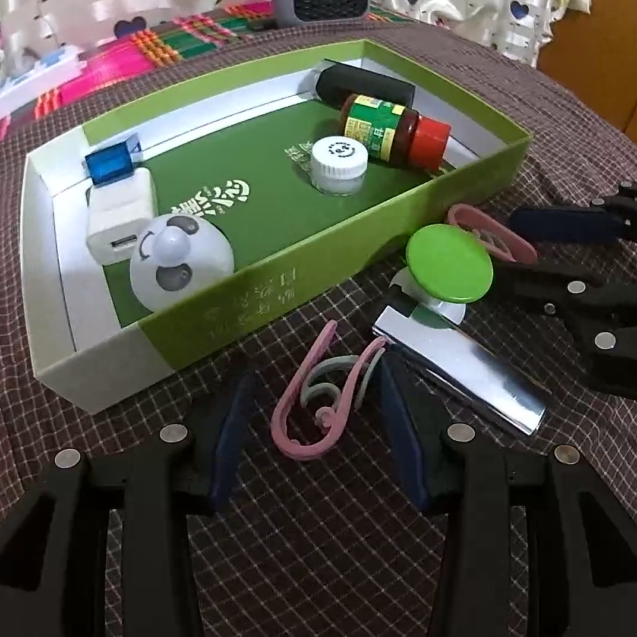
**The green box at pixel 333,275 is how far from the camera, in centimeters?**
13.4 centimeters, roughly.

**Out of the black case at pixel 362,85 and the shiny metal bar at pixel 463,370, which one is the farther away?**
The black case, it's more distant.

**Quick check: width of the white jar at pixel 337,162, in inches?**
Close to 1.0 inches.

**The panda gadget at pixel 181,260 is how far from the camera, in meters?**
About 0.123 meters from the camera.

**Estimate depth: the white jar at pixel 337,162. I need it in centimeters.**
Looks like 16.0 centimeters.

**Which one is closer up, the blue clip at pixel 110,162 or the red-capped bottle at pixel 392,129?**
the blue clip

